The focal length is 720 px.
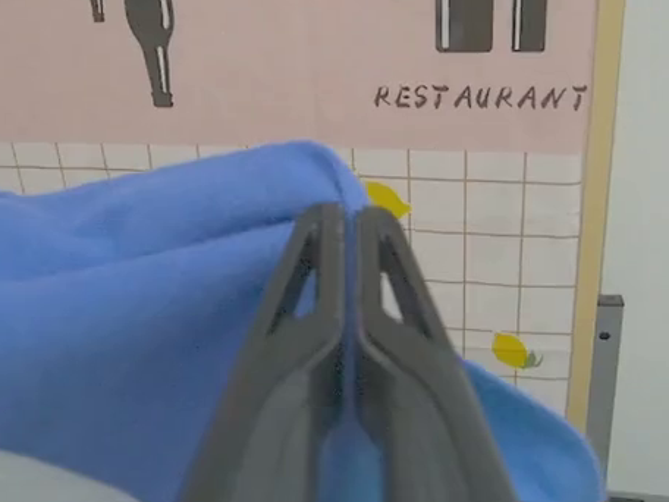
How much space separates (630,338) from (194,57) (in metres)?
0.604

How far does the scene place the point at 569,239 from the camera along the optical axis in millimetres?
651

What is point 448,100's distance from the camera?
616mm

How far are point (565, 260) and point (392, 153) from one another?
18.3cm

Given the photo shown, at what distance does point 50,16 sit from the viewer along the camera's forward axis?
650 millimetres

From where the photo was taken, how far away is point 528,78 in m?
0.594

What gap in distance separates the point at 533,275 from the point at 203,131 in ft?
1.094

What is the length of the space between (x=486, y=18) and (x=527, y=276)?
0.240m

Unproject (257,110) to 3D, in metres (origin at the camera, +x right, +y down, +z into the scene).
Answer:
(-0.069, -0.129, 0.655)

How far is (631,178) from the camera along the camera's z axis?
2.591 feet

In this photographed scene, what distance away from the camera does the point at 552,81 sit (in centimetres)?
59.1

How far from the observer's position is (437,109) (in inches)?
24.42

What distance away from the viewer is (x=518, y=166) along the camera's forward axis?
24.76 inches

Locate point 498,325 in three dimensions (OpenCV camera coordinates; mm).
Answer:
(157, 68, 705)

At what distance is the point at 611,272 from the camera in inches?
33.39

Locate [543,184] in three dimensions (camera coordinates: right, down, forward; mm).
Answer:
(184, -59, 632)
